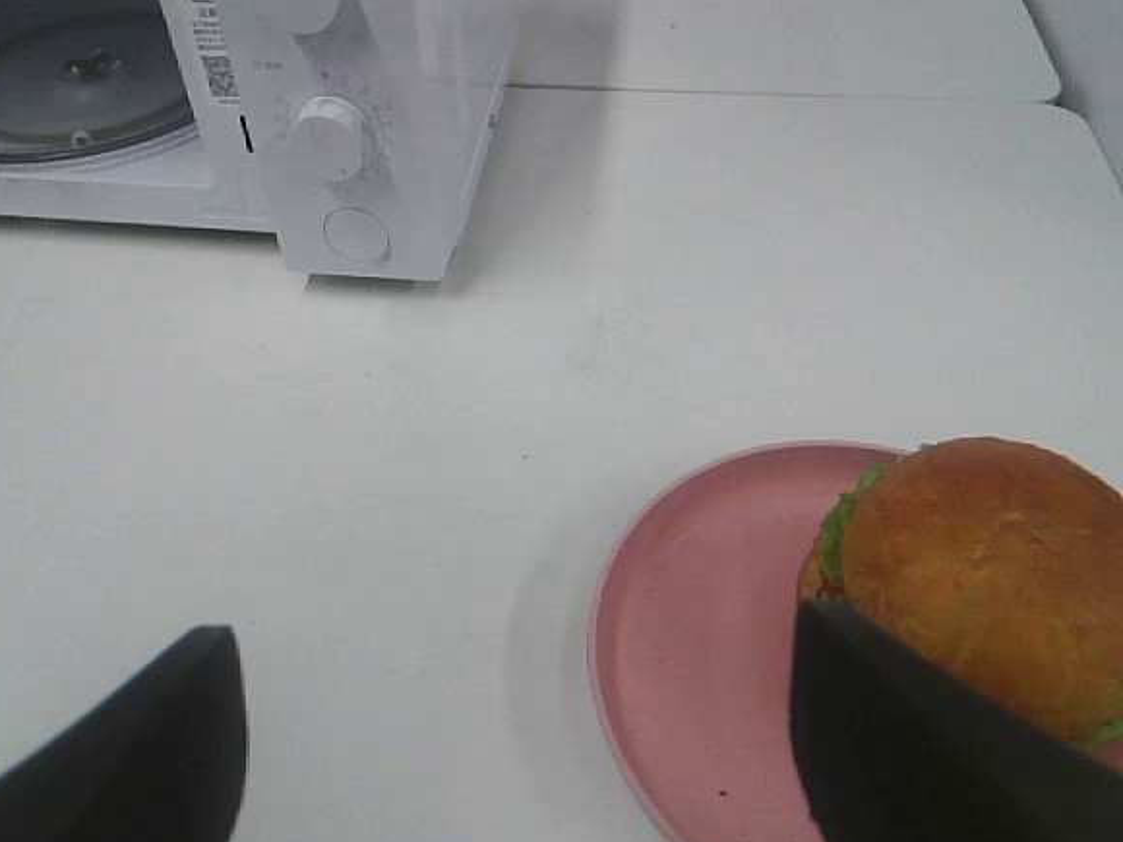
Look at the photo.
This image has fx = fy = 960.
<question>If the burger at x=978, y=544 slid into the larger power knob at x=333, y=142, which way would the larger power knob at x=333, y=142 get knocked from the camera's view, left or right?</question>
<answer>left</answer>
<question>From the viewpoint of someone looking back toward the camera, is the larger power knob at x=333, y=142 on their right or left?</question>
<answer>right</answer>
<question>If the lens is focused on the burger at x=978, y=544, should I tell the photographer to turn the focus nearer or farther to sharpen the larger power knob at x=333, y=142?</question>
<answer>farther</answer>
